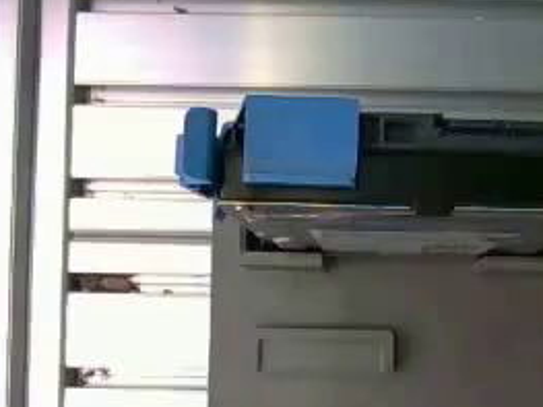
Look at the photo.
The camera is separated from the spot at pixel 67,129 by 36.3 cm.
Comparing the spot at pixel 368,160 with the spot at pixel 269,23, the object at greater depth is the spot at pixel 269,23.
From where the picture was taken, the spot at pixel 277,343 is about 32.5 cm away.
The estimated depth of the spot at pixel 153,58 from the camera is 36.2 cm.
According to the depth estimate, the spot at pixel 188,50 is 36.1 cm from the camera.
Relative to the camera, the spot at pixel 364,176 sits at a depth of 18.9 cm.
